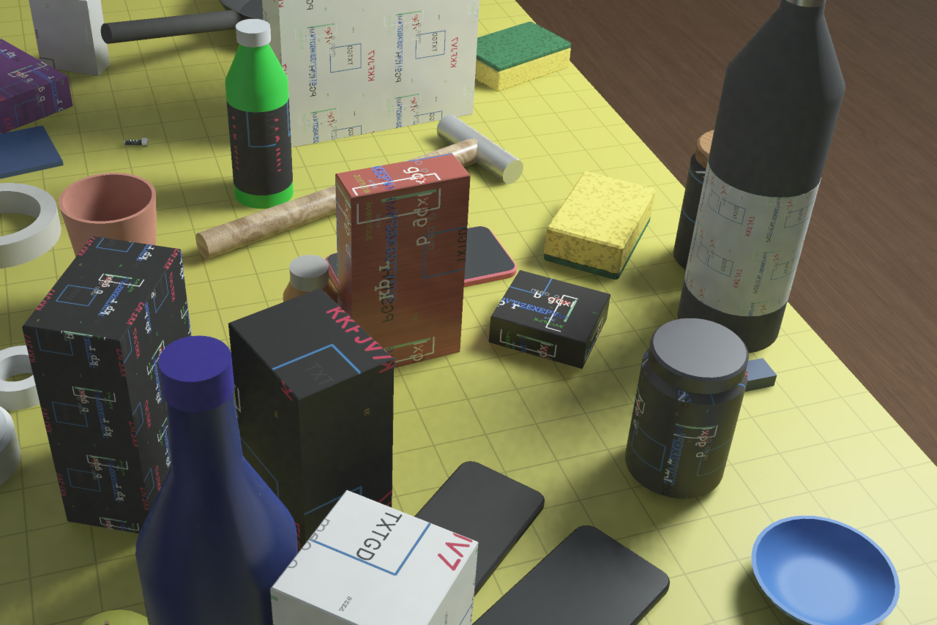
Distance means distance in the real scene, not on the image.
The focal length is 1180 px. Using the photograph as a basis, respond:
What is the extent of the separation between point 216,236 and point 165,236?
6.5cm

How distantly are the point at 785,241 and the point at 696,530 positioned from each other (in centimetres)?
24.4

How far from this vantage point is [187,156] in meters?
1.198

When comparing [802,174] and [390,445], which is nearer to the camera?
[390,445]

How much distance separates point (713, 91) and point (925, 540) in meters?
2.079

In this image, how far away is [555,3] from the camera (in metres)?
3.146

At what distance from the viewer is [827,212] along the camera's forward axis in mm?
2393

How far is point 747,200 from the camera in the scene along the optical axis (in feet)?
2.970

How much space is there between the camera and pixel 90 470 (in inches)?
30.53

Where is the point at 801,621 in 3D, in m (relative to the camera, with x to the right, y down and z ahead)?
(0.212, 0.197, 0.753)

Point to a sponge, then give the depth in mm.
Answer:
[599, 225], 1070 mm

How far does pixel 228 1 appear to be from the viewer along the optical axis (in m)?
1.445

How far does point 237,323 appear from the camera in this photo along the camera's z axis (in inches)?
29.19

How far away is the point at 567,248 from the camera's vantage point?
1.067 meters

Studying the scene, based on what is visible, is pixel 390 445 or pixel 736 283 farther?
pixel 736 283

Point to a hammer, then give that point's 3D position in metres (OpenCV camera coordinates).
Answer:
(324, 199), at (-0.134, -0.106, 1.106)

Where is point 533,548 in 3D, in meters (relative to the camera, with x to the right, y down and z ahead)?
(0.045, 0.163, 0.815)

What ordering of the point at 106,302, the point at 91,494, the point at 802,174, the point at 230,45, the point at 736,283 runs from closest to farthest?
the point at 106,302
the point at 91,494
the point at 802,174
the point at 736,283
the point at 230,45

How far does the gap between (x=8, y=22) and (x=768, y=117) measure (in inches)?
38.38
